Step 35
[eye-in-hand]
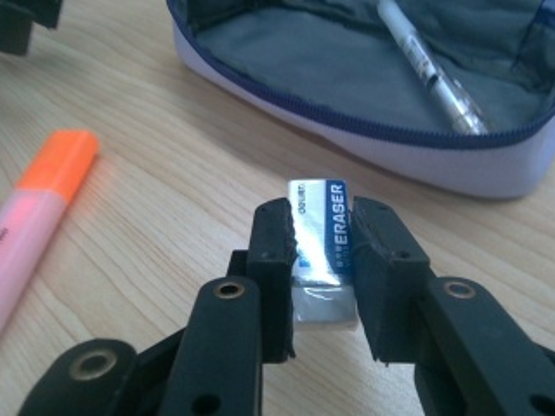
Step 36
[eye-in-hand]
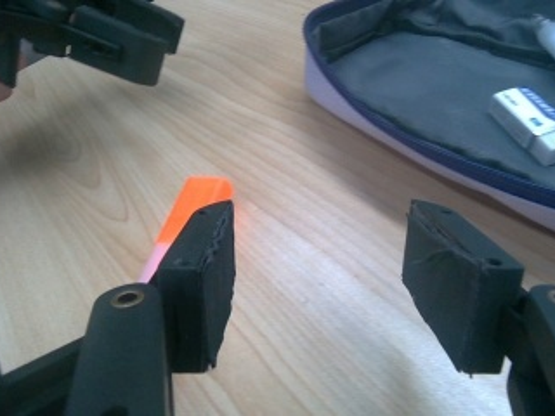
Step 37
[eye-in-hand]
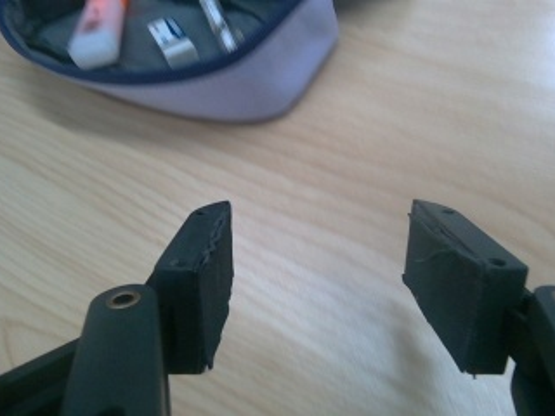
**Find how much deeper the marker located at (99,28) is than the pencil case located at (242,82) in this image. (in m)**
about 0.049 m

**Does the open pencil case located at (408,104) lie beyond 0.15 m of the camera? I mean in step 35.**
yes

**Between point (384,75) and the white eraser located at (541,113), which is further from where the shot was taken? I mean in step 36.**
point (384,75)

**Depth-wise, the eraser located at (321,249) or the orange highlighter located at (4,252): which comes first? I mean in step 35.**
the eraser

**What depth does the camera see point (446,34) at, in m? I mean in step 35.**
about 0.222 m

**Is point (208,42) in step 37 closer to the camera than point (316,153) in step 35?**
no

